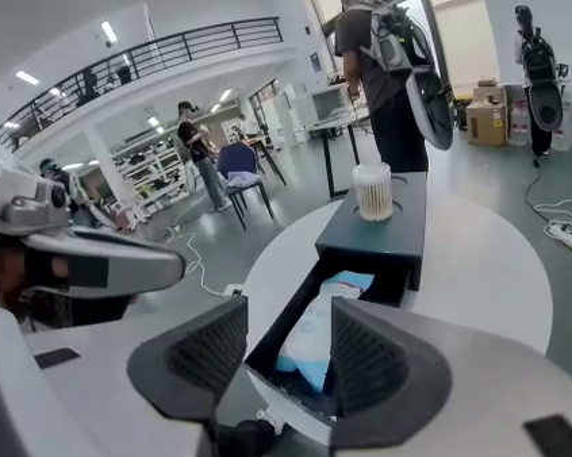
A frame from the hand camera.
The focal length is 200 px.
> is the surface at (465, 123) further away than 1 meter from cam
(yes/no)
Yes.
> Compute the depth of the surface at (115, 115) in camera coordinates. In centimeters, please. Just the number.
346.8
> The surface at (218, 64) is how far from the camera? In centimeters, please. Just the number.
371.5
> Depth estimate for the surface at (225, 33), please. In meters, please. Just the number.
3.515
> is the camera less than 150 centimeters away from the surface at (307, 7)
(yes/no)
No.
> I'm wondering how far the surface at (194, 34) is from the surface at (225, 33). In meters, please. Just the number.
0.762
